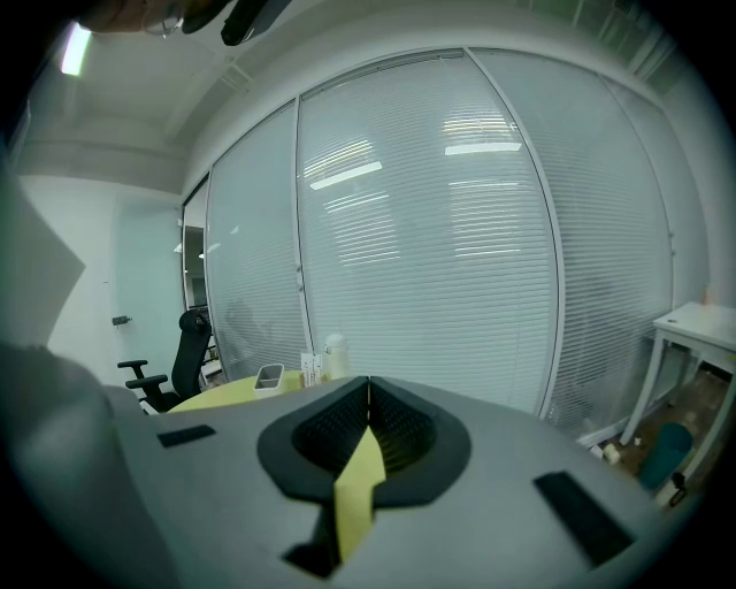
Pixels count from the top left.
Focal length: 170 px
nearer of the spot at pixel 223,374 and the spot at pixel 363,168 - The spot at pixel 363,168.
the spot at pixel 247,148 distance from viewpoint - 0.692 metres.
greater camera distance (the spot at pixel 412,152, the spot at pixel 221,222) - The spot at pixel 221,222.
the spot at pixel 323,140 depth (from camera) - 0.563 metres.
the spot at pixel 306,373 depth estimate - 0.531 metres.
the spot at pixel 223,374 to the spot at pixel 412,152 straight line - 1.565 metres.
